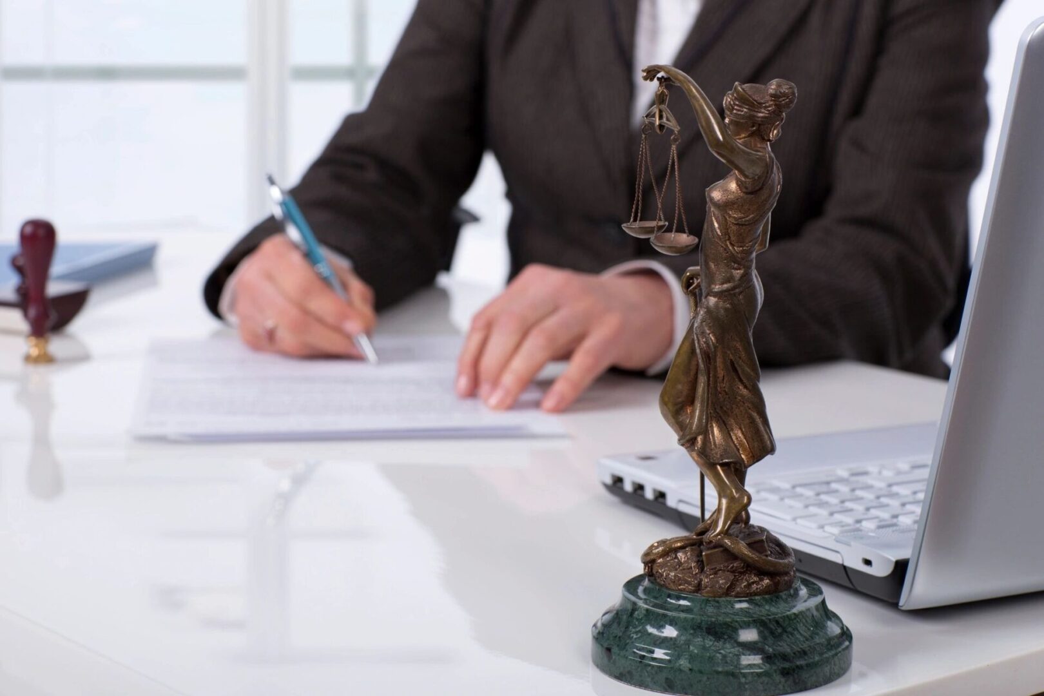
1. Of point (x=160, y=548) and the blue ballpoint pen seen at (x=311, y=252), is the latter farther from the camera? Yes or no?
Yes.
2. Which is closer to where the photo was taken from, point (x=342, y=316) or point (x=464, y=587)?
Point (x=464, y=587).
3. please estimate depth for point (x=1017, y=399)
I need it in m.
0.698 metres.
